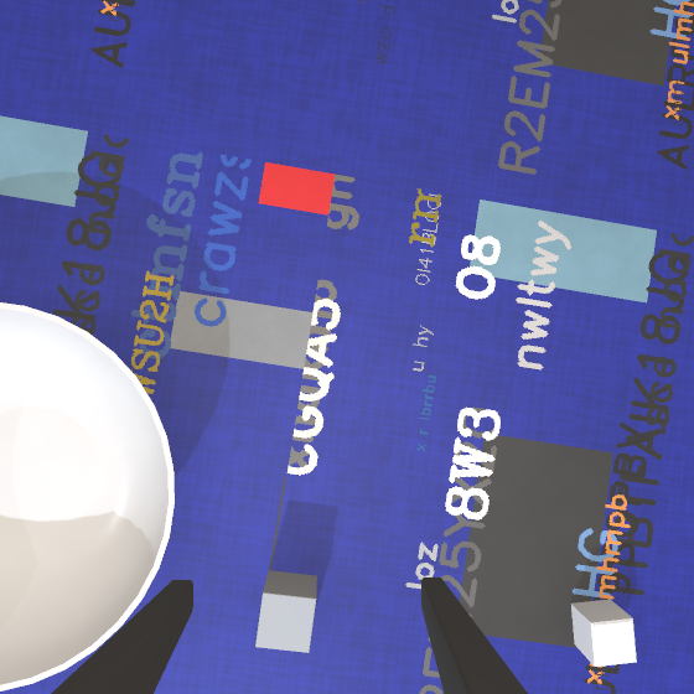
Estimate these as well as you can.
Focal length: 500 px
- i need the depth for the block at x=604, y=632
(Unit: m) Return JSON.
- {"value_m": 0.281}
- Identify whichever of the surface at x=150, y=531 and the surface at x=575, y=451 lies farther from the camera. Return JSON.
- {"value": "surface at x=575, y=451"}
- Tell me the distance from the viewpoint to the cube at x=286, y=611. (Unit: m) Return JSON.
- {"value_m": 0.269}
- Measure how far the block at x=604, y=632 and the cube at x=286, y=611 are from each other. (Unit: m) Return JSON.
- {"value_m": 0.179}
